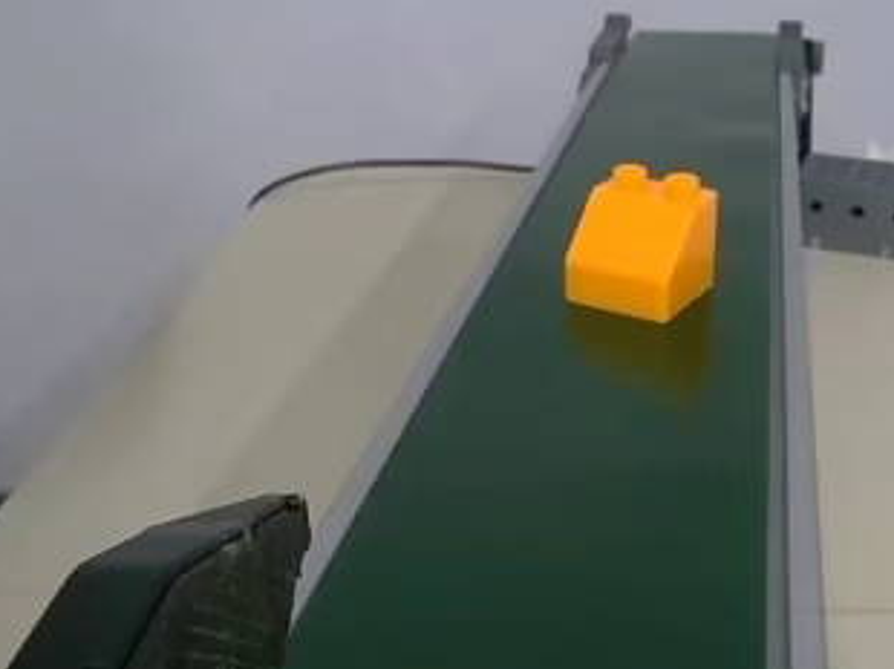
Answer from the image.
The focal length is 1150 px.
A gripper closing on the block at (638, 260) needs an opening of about 3.5 centimetres.
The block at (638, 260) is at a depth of 28.0 centimetres.
